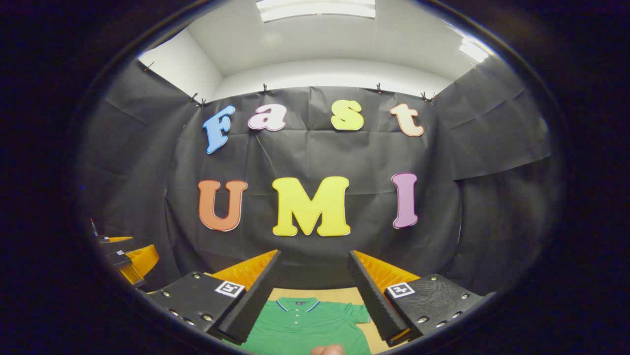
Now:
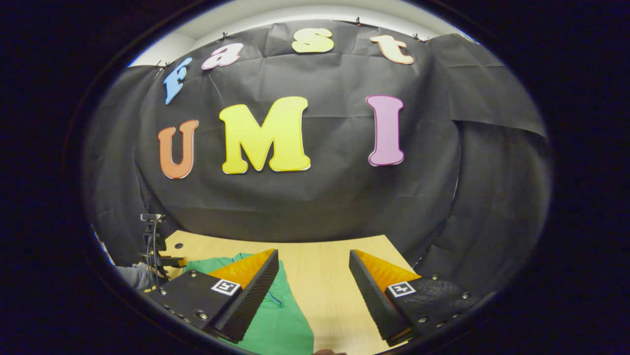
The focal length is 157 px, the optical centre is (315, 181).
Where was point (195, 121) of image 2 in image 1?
[244, 183]
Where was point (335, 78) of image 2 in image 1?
[367, 158]
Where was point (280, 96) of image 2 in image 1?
[326, 175]
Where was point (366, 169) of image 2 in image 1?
[391, 232]
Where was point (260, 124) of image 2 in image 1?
[310, 198]
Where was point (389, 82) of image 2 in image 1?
[406, 158]
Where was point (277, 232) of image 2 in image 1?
[320, 282]
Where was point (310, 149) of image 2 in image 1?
[350, 219]
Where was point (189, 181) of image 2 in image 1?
[232, 235]
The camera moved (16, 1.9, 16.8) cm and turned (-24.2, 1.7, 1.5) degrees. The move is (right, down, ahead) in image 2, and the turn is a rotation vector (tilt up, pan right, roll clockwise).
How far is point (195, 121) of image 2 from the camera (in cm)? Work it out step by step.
In image 1: (244, 183)
Lens distortion: too large to triangulate
Depth by eye: about 49.8 cm
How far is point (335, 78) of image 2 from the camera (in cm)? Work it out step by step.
In image 1: (367, 158)
Lens distortion: too large to triangulate
Depth by eye: about 50.6 cm
